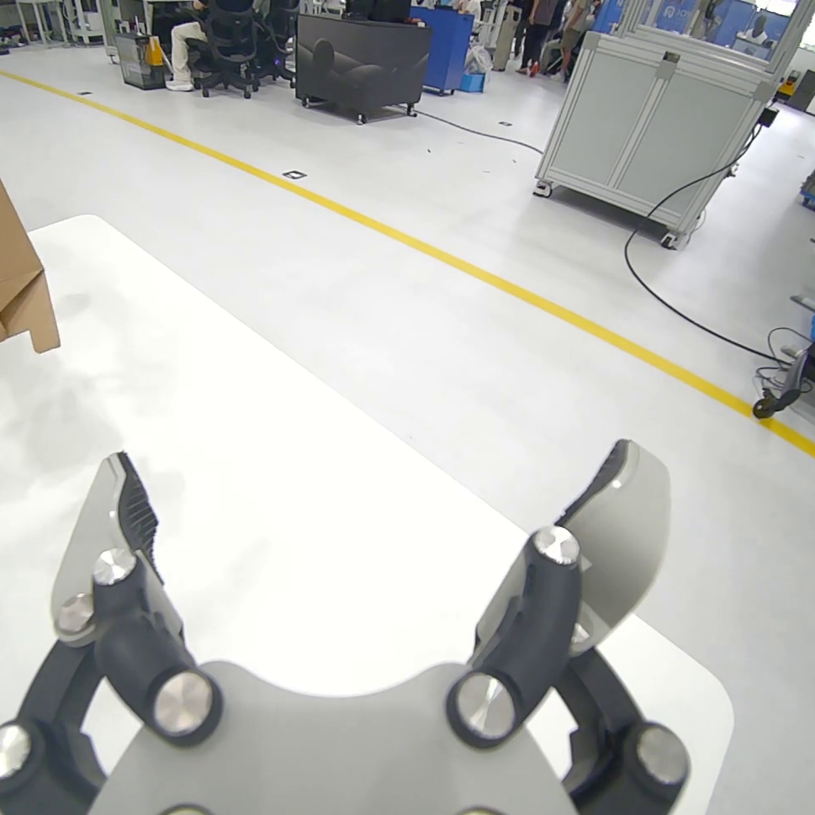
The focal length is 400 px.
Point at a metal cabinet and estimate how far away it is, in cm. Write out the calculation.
Pixel: (644, 126)
Edges: (567, 89), (738, 158)
Span in pixels = sqrt((738 - 567)^2 + (158 - 89)^2) = 184 px
Physical span: about 98.3 cm
Distance from the camera = focal length * physical span / span in pixels = 400 * 98.3 / 184 = 213.7 cm
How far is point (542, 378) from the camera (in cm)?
143.6
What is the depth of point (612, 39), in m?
1.937
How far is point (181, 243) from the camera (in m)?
1.629
